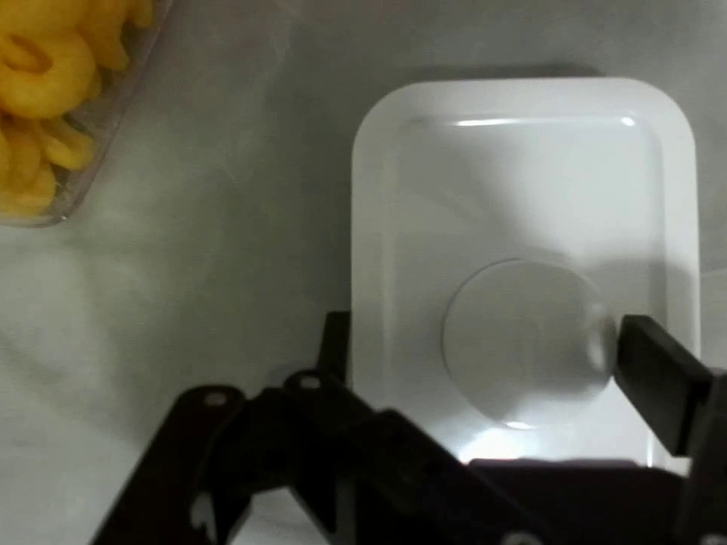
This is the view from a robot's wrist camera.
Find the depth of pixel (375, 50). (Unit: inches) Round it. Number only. 8
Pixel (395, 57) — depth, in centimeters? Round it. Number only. 20
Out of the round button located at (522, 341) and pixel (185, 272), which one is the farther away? pixel (185, 272)
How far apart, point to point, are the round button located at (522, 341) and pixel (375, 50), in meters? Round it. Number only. 0.12
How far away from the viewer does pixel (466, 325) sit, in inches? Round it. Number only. 7
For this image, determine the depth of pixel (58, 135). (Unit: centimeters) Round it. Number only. 19
